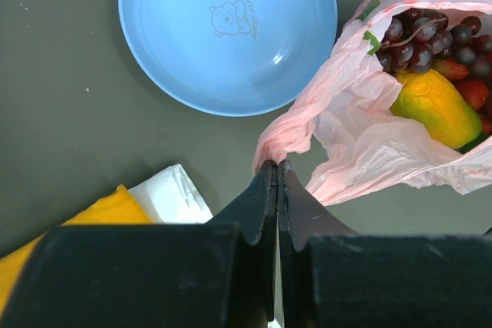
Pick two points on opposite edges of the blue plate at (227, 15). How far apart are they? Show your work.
Physical span ≈ 20.0 cm
Opposite edges: (120, 19), (336, 19)
Span in pixels = 336 - 120 = 216 px
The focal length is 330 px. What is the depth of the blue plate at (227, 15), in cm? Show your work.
Depth = focal length * physical span / span in pixels = 330 * 20.0 / 216 = 30.6 cm
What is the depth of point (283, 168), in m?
0.135
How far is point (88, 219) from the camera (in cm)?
26.2
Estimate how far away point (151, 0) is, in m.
0.302
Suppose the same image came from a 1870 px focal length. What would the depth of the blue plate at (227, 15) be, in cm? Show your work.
Depth = focal length * physical span / span in pixels = 1870 * 20.0 / 216 = 173.1 cm
